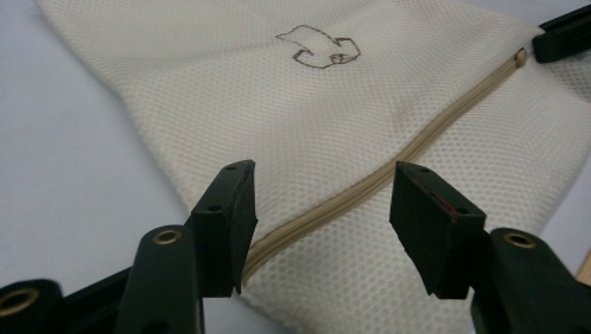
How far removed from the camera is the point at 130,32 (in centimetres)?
23.5

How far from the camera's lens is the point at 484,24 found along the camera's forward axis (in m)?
0.254

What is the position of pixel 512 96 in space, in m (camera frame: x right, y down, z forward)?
(0.163, -0.052, 0.223)

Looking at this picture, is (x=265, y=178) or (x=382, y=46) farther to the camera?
(x=382, y=46)

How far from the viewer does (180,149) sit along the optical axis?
0.554 ft

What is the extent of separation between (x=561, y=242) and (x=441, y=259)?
13.8 centimetres

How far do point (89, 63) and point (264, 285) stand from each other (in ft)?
0.658

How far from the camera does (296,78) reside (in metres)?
0.214

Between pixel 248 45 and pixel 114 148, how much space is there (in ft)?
0.413

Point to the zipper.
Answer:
[389,167]

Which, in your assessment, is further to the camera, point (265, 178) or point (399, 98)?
point (399, 98)

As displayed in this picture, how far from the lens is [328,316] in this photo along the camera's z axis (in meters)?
0.109

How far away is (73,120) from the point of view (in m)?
0.179

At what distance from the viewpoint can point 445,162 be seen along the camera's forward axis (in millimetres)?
179

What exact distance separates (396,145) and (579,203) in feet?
0.362

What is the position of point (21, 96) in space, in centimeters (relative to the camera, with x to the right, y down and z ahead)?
(-17.0, -4.4, 18.7)

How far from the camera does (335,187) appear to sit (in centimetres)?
15.6
